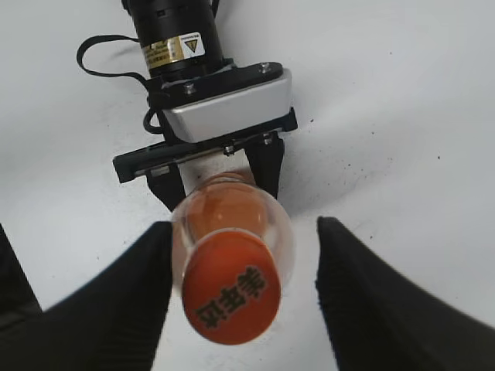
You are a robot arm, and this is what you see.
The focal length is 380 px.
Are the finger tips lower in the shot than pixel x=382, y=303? No.
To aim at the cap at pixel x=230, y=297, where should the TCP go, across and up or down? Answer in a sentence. Aiming the tool tip at the cap at pixel x=230, y=297 without moving forward requires 4 millimetres left and 1 millimetre down.
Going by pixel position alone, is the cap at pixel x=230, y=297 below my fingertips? Yes.
